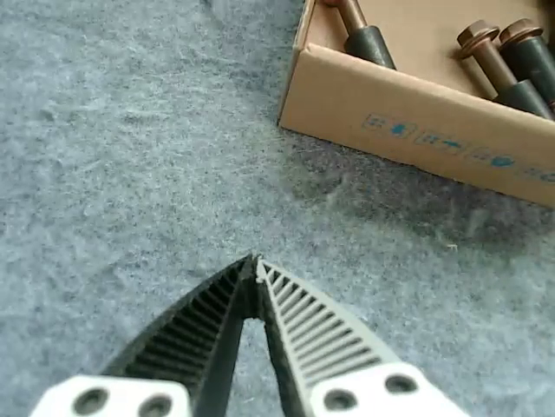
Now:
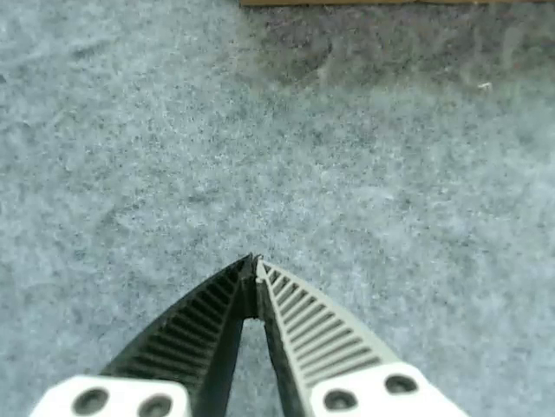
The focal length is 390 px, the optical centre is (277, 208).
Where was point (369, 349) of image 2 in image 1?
on the gripper
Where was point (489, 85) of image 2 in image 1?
[455, 247]
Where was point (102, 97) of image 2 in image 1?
[138, 161]
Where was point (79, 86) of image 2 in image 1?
[120, 145]
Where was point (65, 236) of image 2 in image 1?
[60, 275]
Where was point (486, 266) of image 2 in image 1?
hidden
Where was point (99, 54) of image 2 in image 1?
[147, 125]
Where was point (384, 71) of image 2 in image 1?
[378, 211]
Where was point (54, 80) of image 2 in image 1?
[99, 133]
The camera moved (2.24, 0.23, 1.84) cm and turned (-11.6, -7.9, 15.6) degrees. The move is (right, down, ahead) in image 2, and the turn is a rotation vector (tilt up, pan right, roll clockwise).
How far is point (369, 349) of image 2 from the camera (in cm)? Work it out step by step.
In image 1: it moves with the camera, so can't triangulate
Depth by eye ≈ 8.3 cm
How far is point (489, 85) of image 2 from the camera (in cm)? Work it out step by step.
In image 1: (455, 247)
Lens distortion: small
Corrected for the turn = (455, 247) rotated by (11.6, 7.9, -15.6) degrees = (521, 107)
Shift in x = 521 - 489 = 32 px
Pixels from centre = 521 - 277 = 244 px
Depth = (focal length × move right - pixels from centre × move ahead) / shift = (390 × 2.24 - 244 × 1.84) / 32 = (873.6 - 448.96) / 32 = 424.64 / 32 = 13.3 cm
